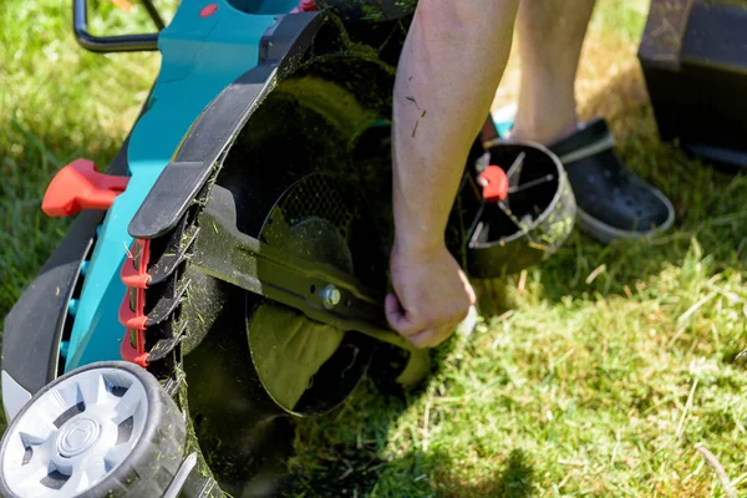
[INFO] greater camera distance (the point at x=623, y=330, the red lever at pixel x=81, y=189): point at x=623, y=330
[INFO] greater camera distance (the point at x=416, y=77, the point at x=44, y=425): point at x=416, y=77
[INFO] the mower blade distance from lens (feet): 4.8
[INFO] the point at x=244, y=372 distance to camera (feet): 4.8
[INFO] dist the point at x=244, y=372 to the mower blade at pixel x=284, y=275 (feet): 0.4
